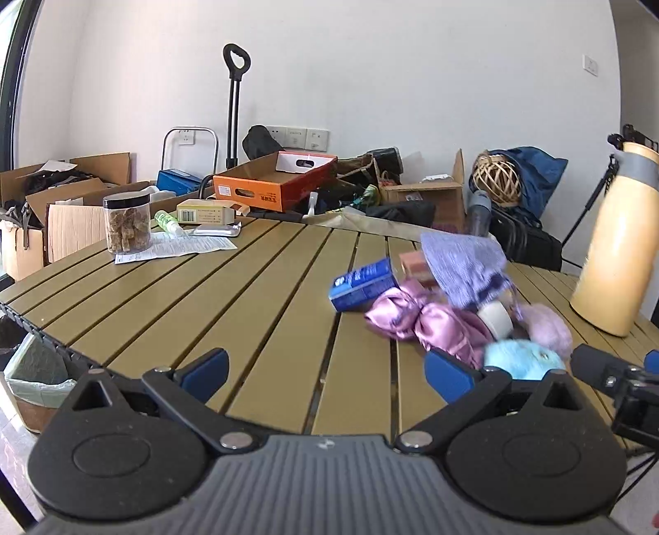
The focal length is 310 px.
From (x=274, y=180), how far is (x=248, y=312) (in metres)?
0.69

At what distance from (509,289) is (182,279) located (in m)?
0.38

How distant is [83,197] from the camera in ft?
2.83

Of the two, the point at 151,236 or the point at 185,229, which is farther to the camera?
the point at 185,229

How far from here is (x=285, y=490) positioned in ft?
0.15

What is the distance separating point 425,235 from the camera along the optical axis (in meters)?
0.36

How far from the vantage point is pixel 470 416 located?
0.218ft

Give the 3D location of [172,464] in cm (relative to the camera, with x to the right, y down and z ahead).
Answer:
(-3.1, 3.8, 4.7)

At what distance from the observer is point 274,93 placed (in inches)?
41.73

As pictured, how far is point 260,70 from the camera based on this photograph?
102.7 centimetres

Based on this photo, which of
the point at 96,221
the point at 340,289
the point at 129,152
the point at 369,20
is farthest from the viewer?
the point at 129,152

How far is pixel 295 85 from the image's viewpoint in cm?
104.0

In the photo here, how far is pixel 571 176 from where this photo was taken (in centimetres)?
97.8

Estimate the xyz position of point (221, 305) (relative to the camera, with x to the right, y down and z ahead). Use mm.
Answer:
(-117, 34, 324)

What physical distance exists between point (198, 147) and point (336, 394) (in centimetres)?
128.5

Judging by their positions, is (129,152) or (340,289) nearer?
(340,289)

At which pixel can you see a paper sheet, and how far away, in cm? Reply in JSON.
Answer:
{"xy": [176, 248], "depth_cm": 46.2}

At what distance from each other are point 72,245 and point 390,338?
37.43 inches
